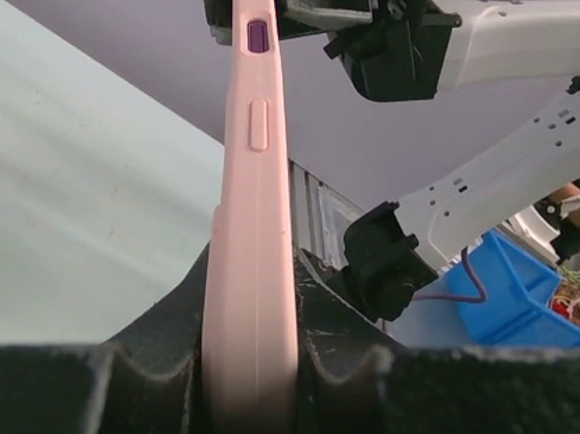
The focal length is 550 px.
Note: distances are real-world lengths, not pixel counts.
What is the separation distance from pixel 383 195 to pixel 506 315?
0.834 ft

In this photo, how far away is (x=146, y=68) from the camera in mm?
741

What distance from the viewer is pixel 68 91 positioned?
0.574m

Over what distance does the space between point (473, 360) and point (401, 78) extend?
0.334 meters

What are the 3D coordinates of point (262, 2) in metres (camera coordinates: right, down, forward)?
(-0.007, -0.055, 0.135)

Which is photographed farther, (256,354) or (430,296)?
(430,296)

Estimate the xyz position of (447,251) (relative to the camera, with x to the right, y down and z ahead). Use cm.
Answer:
(14.4, 3.0, 51.1)

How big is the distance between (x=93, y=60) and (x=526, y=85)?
60.3 cm

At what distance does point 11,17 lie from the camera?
594 mm

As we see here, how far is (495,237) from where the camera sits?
88.1cm

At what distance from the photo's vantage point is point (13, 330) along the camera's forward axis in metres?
0.355

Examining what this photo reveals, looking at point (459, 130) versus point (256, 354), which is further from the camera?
point (459, 130)

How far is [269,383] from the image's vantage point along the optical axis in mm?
72

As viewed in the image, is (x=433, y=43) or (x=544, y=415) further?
(x=433, y=43)

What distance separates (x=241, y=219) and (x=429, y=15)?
29.8cm

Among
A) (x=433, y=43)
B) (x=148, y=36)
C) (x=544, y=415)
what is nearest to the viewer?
(x=544, y=415)

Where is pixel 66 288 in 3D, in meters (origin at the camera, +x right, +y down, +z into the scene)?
(-0.169, 0.054, 0.405)

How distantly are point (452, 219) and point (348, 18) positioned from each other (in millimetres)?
310

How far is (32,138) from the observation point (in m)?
0.486

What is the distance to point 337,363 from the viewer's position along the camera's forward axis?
7.0 cm

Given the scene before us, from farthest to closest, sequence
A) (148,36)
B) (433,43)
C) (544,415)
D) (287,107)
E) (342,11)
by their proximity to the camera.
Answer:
1. (287,107)
2. (148,36)
3. (433,43)
4. (342,11)
5. (544,415)

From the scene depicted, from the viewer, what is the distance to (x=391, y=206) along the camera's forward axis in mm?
542

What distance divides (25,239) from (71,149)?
0.135 meters
